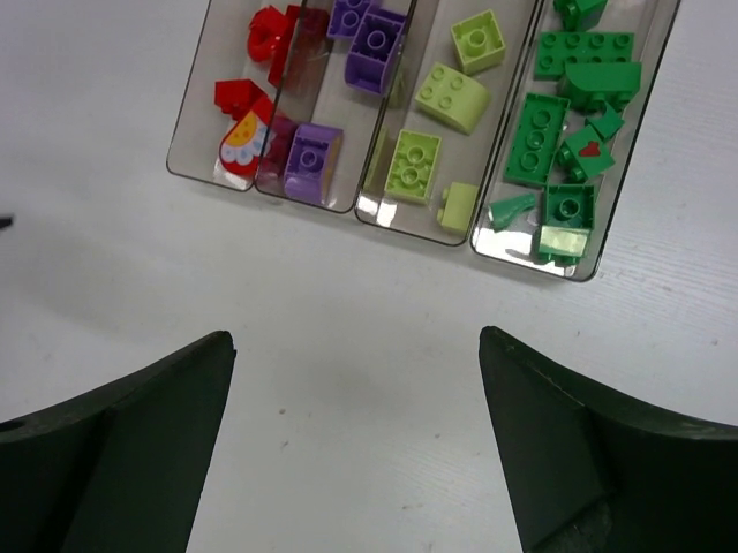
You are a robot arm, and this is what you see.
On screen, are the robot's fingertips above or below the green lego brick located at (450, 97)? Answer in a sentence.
The robot's fingertips appear below the green lego brick located at (450, 97) in the image.
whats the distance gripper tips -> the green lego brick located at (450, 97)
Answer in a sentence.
I'd put it at 243 mm.
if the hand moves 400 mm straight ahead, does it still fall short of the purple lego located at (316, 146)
no
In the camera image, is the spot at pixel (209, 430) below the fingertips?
Yes.
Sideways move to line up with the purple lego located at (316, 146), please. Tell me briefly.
Probably 38 mm to the left.
